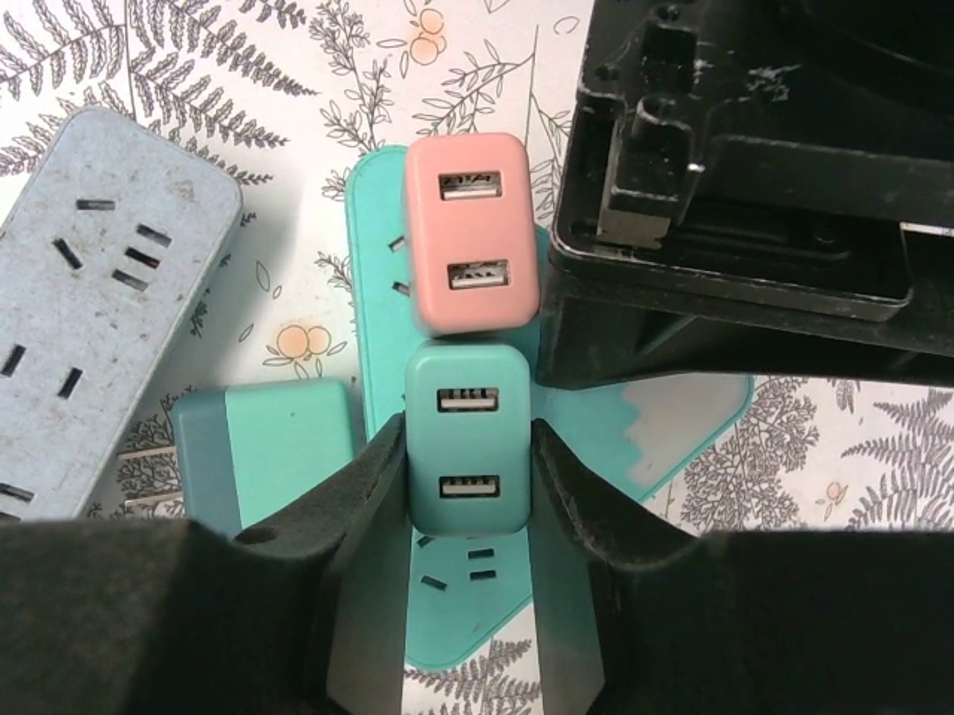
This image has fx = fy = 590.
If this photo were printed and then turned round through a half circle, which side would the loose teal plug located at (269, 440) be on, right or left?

right

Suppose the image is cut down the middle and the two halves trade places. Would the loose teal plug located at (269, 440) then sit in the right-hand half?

yes

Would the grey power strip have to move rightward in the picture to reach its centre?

yes

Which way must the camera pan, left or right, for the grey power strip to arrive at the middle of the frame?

left

